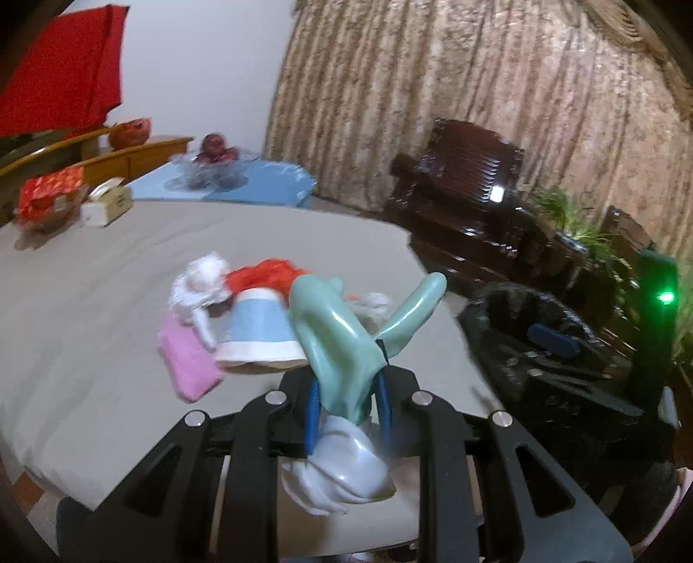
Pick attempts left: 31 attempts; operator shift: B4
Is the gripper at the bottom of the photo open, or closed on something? Closed on something
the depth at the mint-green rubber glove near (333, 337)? 9.6 cm
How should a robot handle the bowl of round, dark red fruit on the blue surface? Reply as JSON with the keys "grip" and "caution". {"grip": "support the bowl firmly and keep it level", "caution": "move slowly so the fruit does not roll out and the bowl is not knocked"}
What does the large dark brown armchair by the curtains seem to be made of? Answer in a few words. Polished dark wood
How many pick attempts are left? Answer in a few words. 31 attempts
